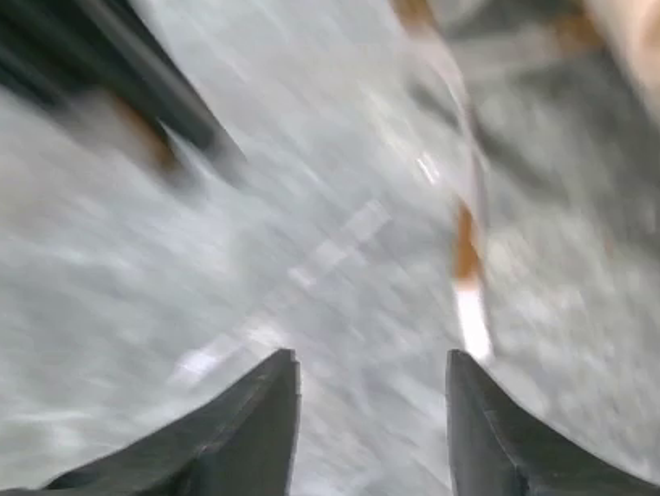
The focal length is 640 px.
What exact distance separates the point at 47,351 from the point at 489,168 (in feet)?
0.673

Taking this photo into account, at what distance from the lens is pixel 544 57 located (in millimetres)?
248

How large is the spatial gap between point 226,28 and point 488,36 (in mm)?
121

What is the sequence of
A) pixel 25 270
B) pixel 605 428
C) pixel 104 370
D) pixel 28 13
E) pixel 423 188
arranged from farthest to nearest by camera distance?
pixel 25 270 > pixel 104 370 > pixel 423 188 > pixel 605 428 > pixel 28 13

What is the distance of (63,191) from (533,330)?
0.221 m

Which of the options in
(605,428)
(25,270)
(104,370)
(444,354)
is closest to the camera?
(605,428)

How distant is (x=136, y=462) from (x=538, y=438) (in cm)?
5.6

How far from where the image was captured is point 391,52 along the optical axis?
0.890 ft

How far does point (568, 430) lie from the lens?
8.21 inches

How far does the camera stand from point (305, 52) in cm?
28.5

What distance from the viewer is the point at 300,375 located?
24.6cm

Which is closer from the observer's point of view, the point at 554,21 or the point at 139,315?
the point at 554,21

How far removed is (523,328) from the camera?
0.223m

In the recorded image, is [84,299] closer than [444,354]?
No

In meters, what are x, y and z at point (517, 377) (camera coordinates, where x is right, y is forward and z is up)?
(0.067, 0.219, -0.046)

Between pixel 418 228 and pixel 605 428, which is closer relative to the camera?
pixel 605 428

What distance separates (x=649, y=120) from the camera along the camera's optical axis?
0.228m

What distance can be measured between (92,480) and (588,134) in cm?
21.3

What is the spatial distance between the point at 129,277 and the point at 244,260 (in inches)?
2.14

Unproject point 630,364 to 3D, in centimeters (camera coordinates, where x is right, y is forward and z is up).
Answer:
(10.3, 20.8, -4.0)

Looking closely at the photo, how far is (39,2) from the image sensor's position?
0.332 ft

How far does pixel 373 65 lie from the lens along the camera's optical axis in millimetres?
273

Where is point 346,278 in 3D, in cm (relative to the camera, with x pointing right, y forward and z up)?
(0.7, 25.1, -1.2)
